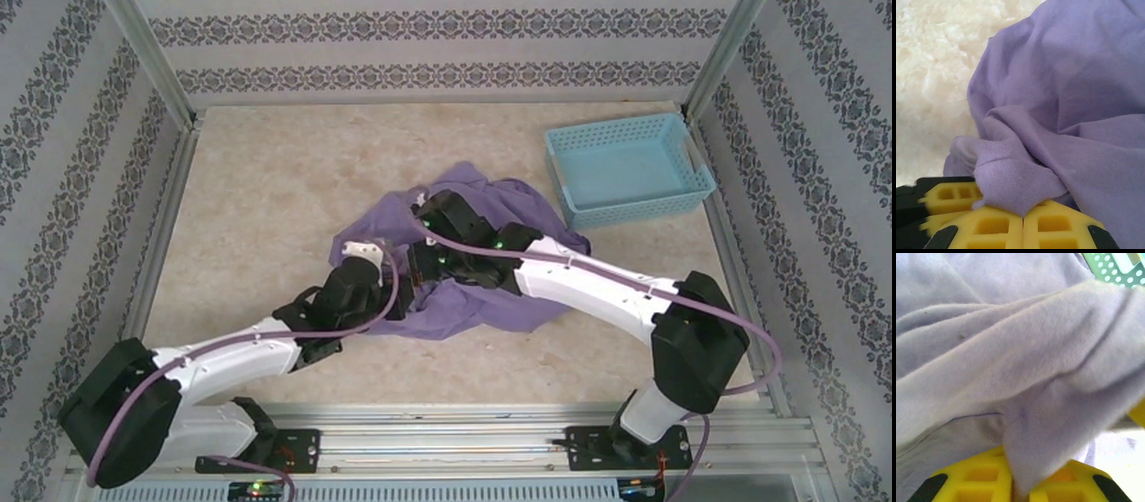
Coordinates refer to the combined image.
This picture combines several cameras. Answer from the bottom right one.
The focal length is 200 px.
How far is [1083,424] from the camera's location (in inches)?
2.37

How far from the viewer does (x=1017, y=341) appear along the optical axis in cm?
6.4

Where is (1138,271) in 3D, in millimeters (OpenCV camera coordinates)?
(186, -167, 321)

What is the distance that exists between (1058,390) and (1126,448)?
0.260 meters

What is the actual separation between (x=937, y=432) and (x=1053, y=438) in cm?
6.9

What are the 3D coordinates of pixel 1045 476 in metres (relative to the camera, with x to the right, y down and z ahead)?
(0.008, 0.030, 0.062)

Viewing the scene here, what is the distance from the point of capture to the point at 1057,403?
6.7 cm

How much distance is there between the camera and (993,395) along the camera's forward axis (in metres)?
0.073

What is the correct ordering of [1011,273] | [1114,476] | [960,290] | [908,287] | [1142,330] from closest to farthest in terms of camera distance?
[1142,330] < [908,287] < [960,290] < [1011,273] < [1114,476]

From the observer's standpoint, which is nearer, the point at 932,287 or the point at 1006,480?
the point at 1006,480

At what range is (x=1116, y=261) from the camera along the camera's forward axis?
13.65 inches

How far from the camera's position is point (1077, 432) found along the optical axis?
0.061 metres

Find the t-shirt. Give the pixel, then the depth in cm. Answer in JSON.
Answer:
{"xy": [1027, 383], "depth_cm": 6.9}

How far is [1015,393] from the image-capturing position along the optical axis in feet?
0.235

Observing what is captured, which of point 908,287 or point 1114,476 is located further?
point 1114,476

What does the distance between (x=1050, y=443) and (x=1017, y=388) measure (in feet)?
0.069

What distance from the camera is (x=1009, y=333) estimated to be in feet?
0.210

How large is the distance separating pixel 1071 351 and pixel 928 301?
0.415 ft
